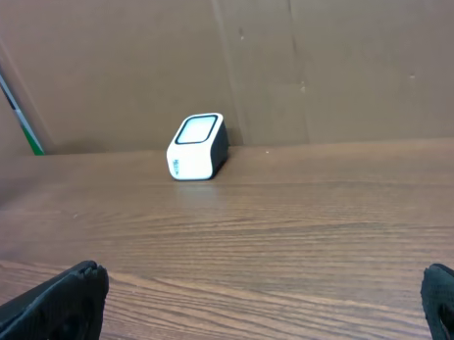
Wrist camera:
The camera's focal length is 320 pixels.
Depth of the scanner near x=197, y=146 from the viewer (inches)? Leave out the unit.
22.3
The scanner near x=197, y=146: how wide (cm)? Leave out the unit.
11.4
